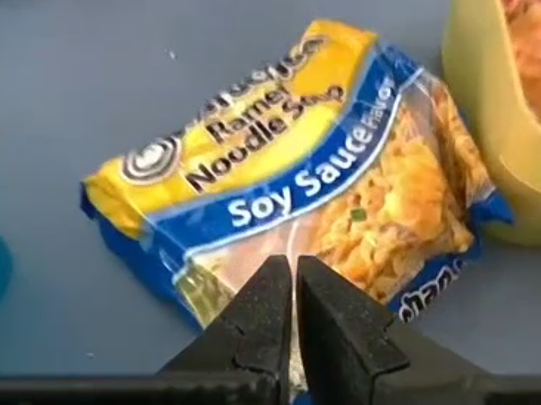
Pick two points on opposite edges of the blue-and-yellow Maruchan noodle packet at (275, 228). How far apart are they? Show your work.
True size ~ 11.5 cm
Edges: (171, 299), (454, 108)
Apparent size = sqrt((454 - 171)**2 + (299 - 108)**2) = 341 px
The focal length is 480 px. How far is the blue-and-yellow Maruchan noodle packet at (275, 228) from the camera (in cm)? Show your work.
Depth = focal length * true size / apparent size = 480 * 11.5 / 341 = 16.2 cm
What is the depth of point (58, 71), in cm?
22.9
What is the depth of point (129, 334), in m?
0.16
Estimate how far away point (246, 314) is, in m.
0.07
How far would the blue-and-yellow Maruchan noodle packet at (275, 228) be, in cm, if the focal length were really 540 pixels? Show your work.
Depth = focal length * true size / apparent size = 540 * 11.5 / 341 = 18.2 cm
